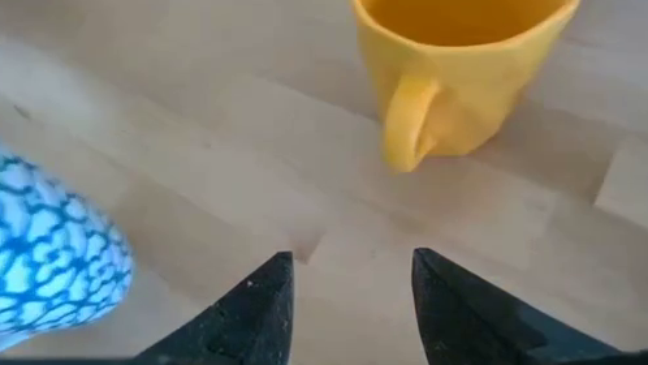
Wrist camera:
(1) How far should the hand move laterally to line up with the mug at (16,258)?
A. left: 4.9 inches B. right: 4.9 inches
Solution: A.
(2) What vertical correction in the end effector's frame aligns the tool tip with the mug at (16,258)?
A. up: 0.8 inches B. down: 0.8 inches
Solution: B.
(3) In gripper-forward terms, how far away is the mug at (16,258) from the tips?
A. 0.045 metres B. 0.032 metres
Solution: A.
